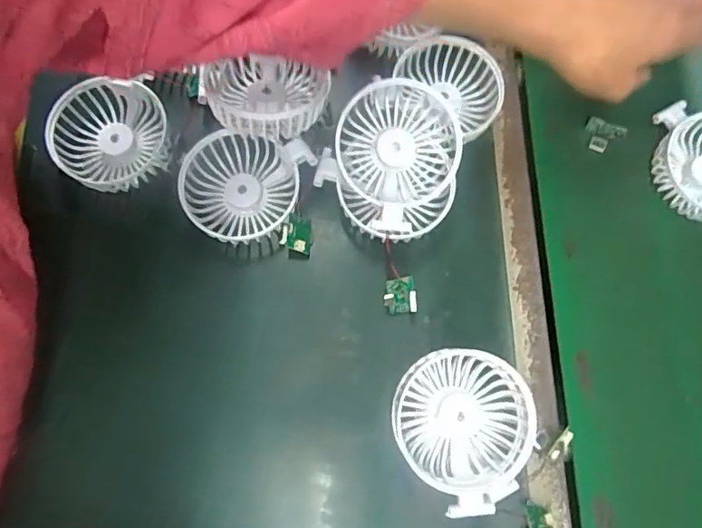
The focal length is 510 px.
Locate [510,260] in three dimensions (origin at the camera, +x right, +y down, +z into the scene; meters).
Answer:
(0.128, -0.003, 0.411)

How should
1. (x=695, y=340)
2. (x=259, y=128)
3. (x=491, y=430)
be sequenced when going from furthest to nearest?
1. (x=695, y=340)
2. (x=259, y=128)
3. (x=491, y=430)

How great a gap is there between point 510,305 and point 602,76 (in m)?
0.176

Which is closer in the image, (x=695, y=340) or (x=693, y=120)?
(x=693, y=120)

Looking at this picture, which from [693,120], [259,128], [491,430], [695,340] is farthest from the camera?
[695,340]

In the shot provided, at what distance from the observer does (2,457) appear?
31.8 cm

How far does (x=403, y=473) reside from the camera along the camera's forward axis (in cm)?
36.5

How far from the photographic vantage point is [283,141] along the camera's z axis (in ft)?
1.290

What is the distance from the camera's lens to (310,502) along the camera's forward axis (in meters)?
0.365

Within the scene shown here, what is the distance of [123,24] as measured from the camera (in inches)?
9.31

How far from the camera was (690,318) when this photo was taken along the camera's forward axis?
50.6cm

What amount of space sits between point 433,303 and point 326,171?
132 mm

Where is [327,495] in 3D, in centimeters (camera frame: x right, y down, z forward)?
(-1.7, 16.6, 36.5)

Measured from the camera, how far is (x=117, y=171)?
406mm

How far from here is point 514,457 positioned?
33.3cm

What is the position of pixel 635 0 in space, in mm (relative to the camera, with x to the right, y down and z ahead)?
(185, -171, 332)

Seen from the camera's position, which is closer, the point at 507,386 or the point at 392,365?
the point at 507,386

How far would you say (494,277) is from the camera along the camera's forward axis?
1.330ft

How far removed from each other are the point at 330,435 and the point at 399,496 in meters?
0.065

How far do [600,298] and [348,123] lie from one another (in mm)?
347

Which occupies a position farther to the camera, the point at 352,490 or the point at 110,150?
the point at 110,150

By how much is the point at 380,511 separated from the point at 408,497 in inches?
0.86

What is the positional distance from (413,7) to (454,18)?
3.4 cm
